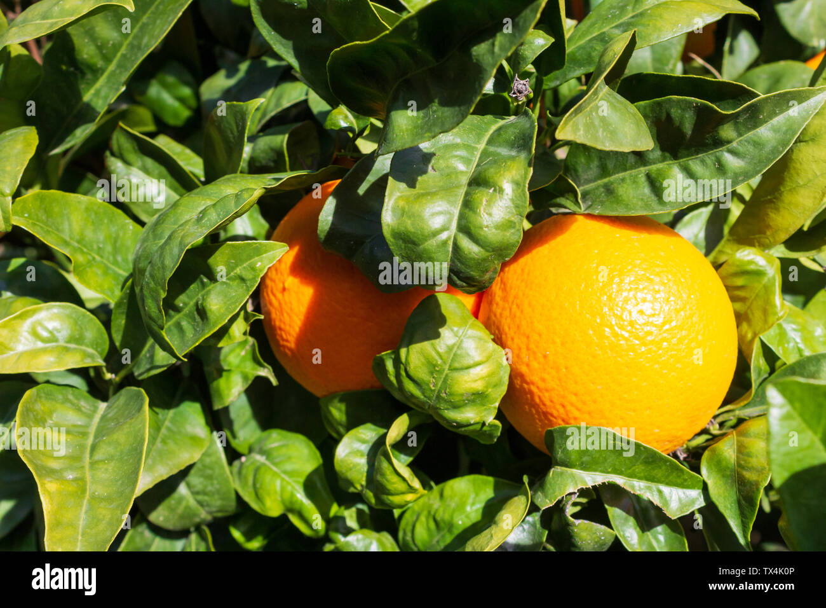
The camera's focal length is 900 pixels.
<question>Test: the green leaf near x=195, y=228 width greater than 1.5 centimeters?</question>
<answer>yes</answer>
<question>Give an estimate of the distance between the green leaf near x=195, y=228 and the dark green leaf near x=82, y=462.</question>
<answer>about 8.7 centimeters</answer>
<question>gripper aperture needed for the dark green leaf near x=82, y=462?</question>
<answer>about 3.7 centimeters</answer>
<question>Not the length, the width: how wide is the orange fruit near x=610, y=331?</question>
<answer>about 7.7 centimeters</answer>
